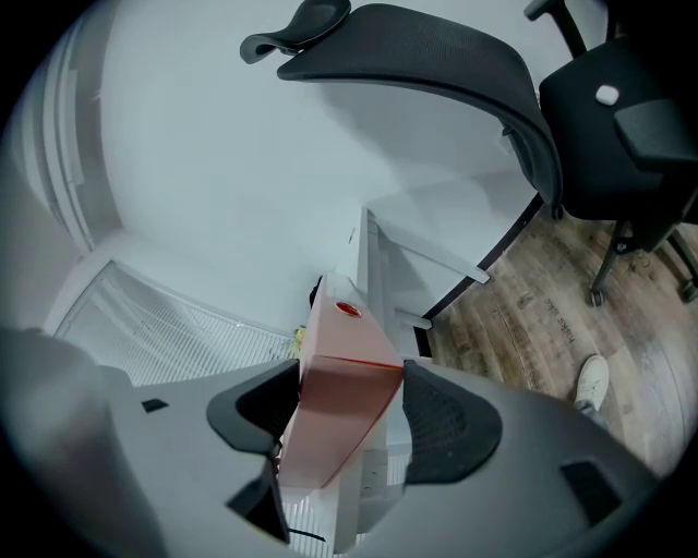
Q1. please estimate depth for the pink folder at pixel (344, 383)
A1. about 95 millimetres

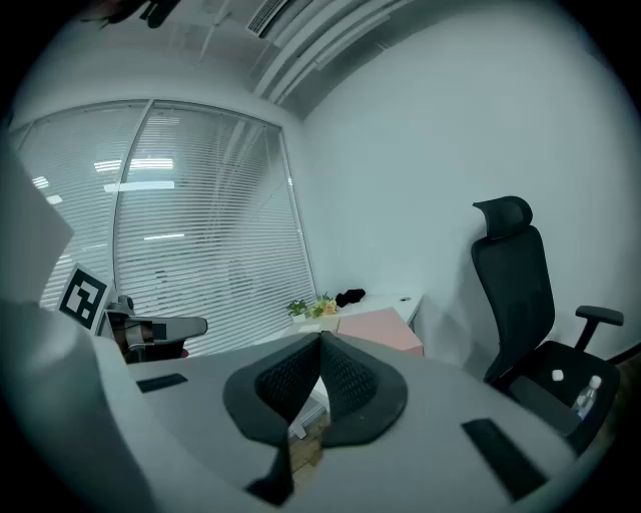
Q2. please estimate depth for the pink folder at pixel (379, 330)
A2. about 441 millimetres

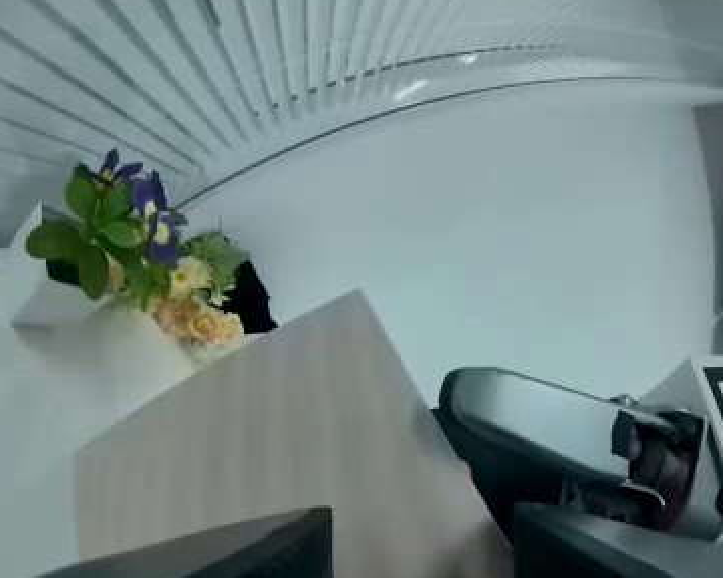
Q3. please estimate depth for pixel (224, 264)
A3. about 404 millimetres

